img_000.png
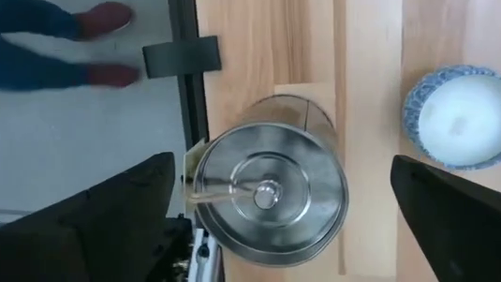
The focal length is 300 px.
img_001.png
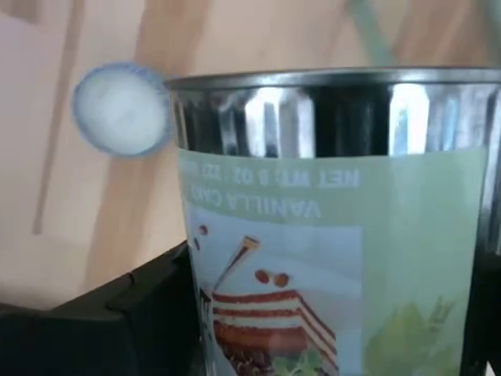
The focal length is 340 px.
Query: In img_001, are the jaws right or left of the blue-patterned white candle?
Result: right
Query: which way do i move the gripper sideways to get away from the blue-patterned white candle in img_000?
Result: left
